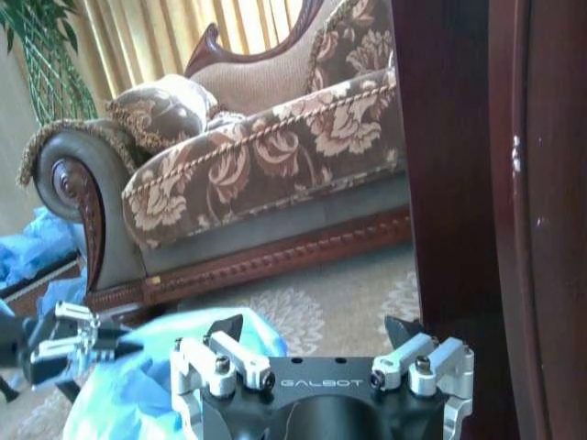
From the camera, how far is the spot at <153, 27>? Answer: 244 centimetres.
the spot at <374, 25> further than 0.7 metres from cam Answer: Yes.
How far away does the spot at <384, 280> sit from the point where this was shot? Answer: 98 centimetres.
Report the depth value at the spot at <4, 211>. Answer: 211 centimetres.
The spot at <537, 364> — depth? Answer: 24 centimetres.
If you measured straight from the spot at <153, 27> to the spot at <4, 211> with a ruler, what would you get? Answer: 149 centimetres.
